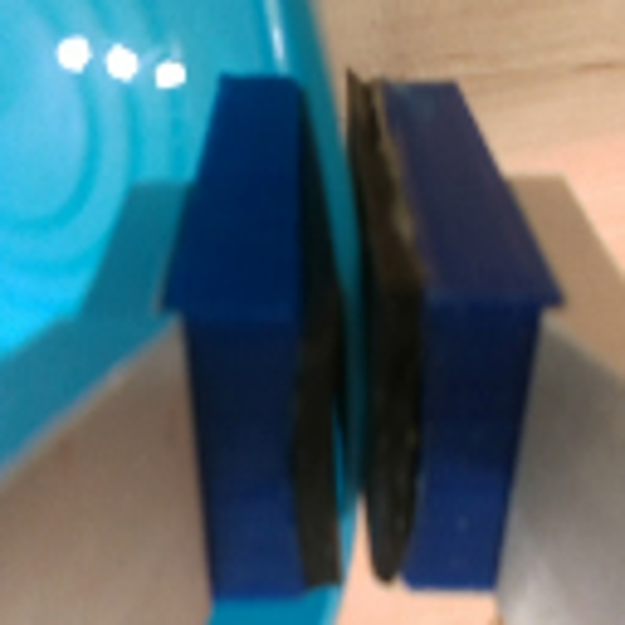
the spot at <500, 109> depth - 122 millimeters
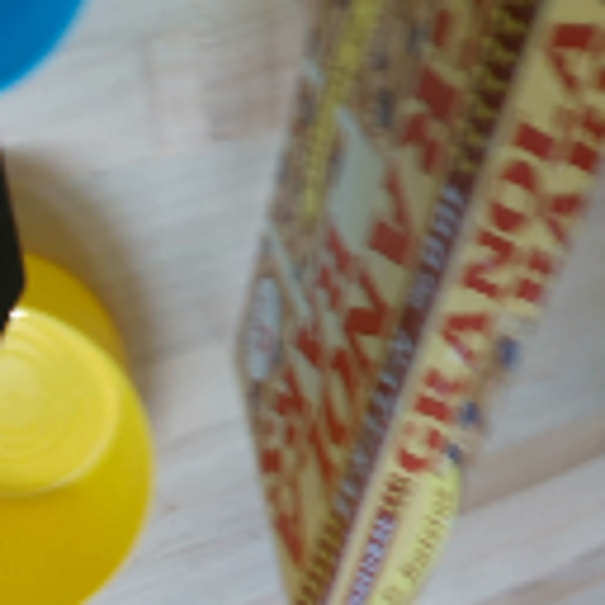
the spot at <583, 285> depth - 334 millimeters
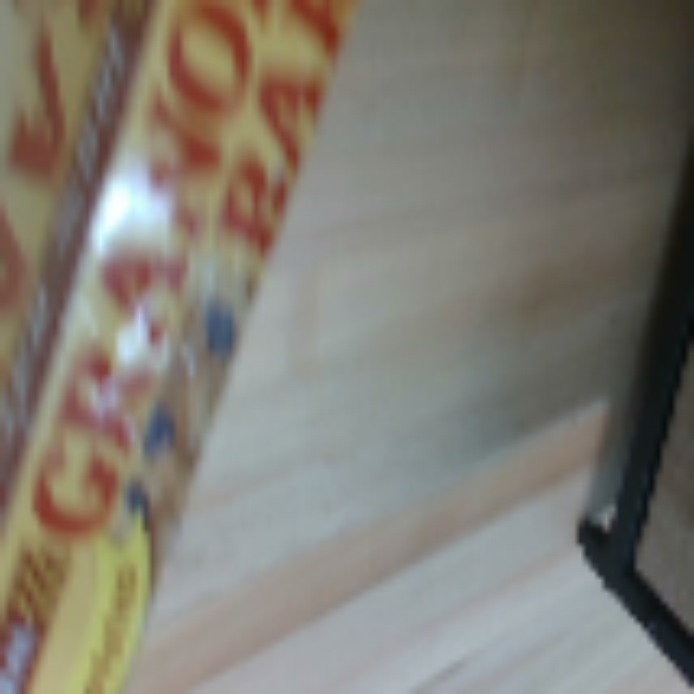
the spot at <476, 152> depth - 345 millimeters
